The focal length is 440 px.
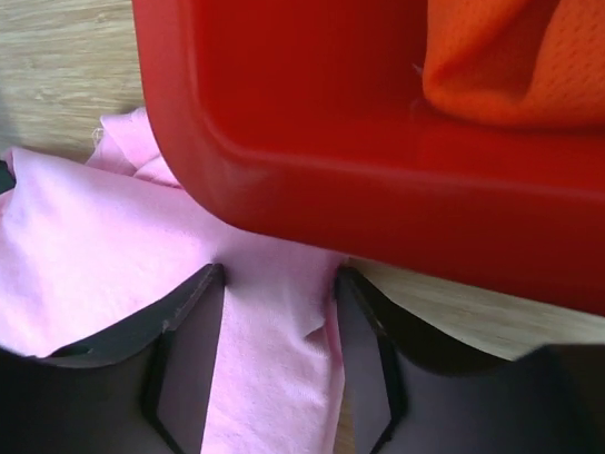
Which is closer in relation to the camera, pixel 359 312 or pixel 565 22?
pixel 565 22

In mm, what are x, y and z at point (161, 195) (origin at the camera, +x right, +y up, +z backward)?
(-53, 12, -162)

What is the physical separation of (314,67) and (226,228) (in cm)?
8.1

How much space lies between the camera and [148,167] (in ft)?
0.558

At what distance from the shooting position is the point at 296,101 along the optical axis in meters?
0.074

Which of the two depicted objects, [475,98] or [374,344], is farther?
[374,344]

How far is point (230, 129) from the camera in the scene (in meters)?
0.061

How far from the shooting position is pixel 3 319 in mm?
236

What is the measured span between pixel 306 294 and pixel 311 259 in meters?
0.011

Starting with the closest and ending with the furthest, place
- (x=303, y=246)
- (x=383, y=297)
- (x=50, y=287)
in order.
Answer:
(x=383, y=297)
(x=303, y=246)
(x=50, y=287)

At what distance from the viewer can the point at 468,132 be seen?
0.064 m

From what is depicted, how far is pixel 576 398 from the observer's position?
34mm

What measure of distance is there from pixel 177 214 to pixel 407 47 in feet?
0.320

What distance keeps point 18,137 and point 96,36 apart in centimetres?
10.0

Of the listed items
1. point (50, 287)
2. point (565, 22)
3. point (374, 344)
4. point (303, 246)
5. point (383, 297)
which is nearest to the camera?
point (565, 22)

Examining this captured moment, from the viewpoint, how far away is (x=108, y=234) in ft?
0.585

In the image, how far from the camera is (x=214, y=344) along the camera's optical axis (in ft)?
0.428

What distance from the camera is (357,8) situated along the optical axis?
82 millimetres

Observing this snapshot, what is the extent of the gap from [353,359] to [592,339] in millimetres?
64

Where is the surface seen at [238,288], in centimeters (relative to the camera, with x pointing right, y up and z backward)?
(-2.2, -2.1, -14.8)

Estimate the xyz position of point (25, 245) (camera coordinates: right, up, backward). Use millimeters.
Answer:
(-146, -10, -222)

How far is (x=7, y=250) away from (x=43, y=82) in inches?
3.70

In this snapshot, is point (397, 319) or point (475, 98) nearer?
point (475, 98)
